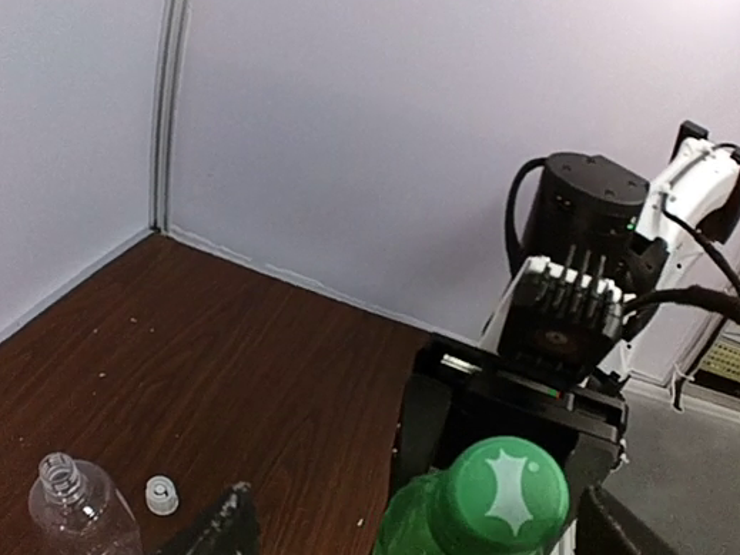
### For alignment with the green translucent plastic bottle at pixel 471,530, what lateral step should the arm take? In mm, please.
The side offset from the fingertips to the green translucent plastic bottle at pixel 471,530 works out to 12 mm to the right.

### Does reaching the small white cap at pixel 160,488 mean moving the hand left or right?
To center on the small white cap at pixel 160,488, the arm must translate left.

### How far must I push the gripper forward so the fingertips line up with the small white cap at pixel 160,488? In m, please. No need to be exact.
Along where the gripper points, the separation between its tips and the small white cap at pixel 160,488 is 0.20 m.

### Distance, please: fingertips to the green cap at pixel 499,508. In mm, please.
Measured from the fingertips, the green cap at pixel 499,508 is 19 mm away.

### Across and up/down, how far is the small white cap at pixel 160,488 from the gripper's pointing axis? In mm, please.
The sideways and vertical offset from the gripper's axis to the small white cap at pixel 160,488 is 246 mm to the left and 268 mm down.

